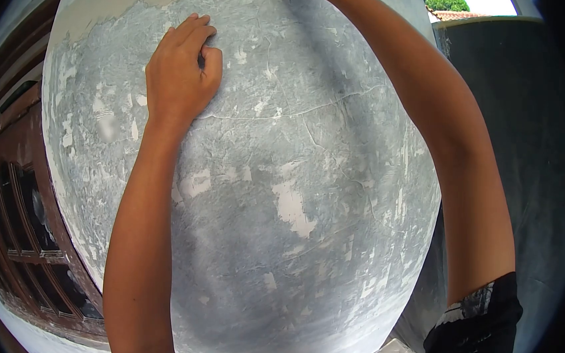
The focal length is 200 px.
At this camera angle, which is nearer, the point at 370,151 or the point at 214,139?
the point at 214,139

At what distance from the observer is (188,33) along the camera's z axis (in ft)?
0.553

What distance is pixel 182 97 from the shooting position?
0.187 metres

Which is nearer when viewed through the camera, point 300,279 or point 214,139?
point 214,139

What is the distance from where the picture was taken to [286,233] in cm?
32.6

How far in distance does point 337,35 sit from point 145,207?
363 millimetres

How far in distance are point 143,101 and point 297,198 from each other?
267 mm

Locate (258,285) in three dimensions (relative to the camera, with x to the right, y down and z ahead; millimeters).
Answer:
(-42, 198, 333)

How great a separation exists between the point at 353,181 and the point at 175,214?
29.7cm

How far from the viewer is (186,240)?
0.891 feet

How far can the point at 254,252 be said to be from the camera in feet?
1.035

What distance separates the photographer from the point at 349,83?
0.987ft

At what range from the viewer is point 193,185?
0.260 metres

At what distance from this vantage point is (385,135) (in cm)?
35.3

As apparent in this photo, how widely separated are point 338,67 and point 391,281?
23.10 inches

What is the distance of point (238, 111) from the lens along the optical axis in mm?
257

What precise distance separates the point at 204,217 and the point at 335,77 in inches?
11.54

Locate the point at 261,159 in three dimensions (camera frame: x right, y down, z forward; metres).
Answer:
(-0.029, -0.024, 0.284)

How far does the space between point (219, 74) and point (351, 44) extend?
0.240 meters

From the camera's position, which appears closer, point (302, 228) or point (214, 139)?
point (214, 139)

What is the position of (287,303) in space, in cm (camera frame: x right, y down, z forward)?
(1.5, 26.8, 37.1)
